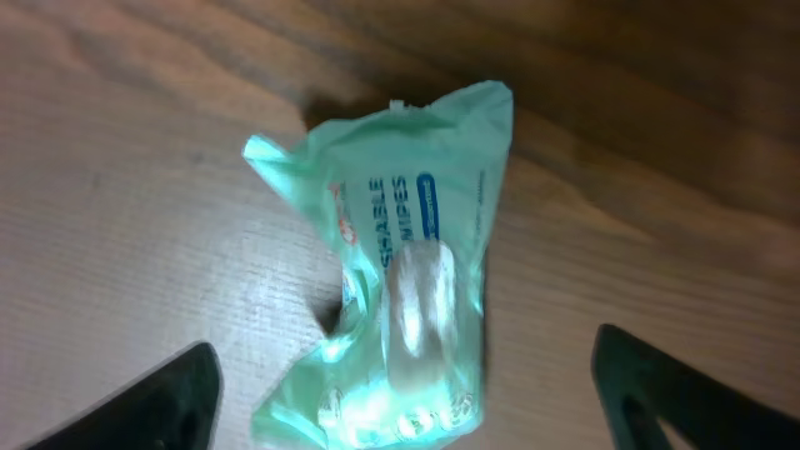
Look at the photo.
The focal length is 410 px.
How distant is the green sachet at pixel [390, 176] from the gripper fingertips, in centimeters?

My estimate: 4.9 cm.

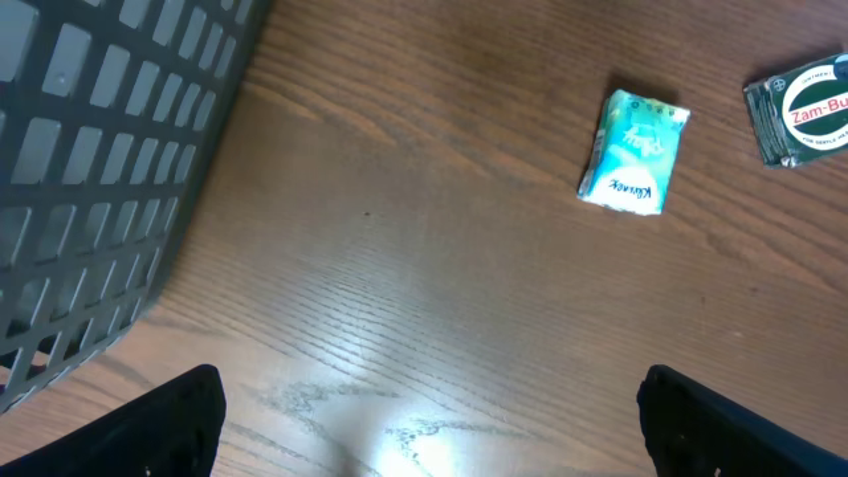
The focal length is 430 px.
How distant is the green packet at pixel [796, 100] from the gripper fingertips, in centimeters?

My estimate: 33.7 cm.

